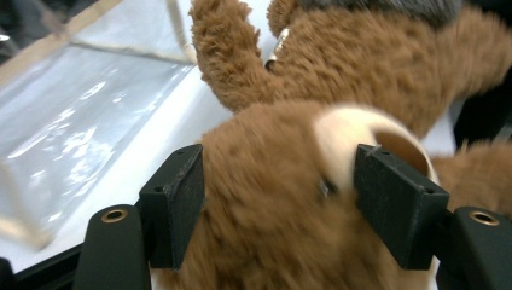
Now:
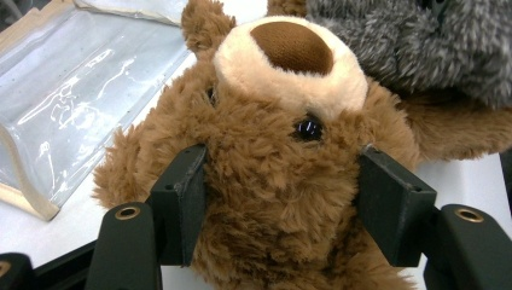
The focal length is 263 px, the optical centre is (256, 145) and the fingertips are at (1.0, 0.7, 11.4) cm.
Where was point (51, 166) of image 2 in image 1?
[44, 195]
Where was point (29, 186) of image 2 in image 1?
[22, 216]
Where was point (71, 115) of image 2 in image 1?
[65, 146]
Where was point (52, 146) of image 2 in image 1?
[46, 177]
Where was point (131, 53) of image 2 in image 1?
[122, 86]
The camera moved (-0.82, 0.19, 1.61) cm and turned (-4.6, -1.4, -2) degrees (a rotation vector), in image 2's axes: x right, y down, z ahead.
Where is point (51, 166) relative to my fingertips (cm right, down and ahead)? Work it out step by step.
Match in image 1: (44, 195)
Lens distortion: small
With the camera's turn undone = (44, 195) rotated by (4.6, 1.4, 2) degrees = (55, 166)
Shift in x = 55 - 51 = 4 px, too small to triangulate
Depth by eye ≈ 21.4 cm
Right of the camera ≈ -16.9 cm
Down from the camera ≈ 1.7 cm
Offset = (right, down, depth) - fingertips = (-16.9, 1.7, 21.4) - (1.0, 0.7, 11.4) = (-17.9, 1.0, 10.0) cm
If I closed now, would that point be between the fingertips? no
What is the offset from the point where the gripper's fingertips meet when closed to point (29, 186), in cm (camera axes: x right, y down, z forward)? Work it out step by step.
Match in image 1: (22, 216)
Lens distortion: small
With the camera's turn undone = (22, 216) rotated by (4.6, 1.4, 2) degrees = (35, 185)
Shift in x = 35 - 29 = 6 px, too small to triangulate
Depth by eye ≈ 18.9 cm
Right of the camera ≈ -16.5 cm
Down from the camera ≈ 3.0 cm
Offset = (right, down, depth) - fingertips = (-16.5, 3.0, 18.9) - (1.0, 0.7, 11.4) = (-17.5, 2.3, 7.5) cm
If I closed now, would that point be between the fingertips? no
